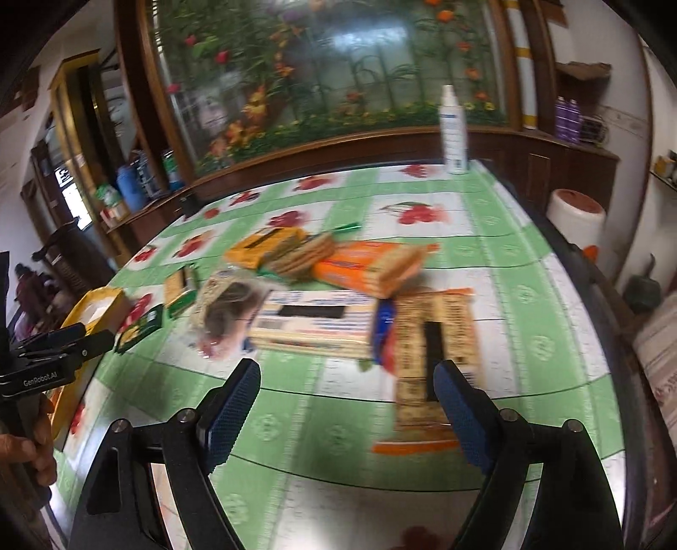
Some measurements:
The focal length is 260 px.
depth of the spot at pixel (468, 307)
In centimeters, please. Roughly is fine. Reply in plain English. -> Along the camera's viewing axis, the spot at pixel (468, 307) is 17 centimetres out.
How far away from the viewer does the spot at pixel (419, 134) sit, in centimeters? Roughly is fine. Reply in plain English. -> The picture puts the spot at pixel (419, 134) at a depth of 97 centimetres.
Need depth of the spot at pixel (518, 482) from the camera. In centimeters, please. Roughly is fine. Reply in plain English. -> The estimated depth of the spot at pixel (518, 482) from the camera is 4 centimetres.
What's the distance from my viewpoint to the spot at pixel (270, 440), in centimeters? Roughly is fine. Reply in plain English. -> In camera coordinates, the spot at pixel (270, 440) has a depth of 15 centimetres.
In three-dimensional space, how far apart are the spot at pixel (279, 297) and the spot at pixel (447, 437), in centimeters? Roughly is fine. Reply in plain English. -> Taking depth into account, the spot at pixel (279, 297) and the spot at pixel (447, 437) are 18 centimetres apart.
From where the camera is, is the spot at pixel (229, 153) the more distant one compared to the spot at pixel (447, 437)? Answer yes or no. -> yes
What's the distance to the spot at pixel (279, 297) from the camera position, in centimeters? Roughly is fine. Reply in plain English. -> The camera is separated from the spot at pixel (279, 297) by 23 centimetres.
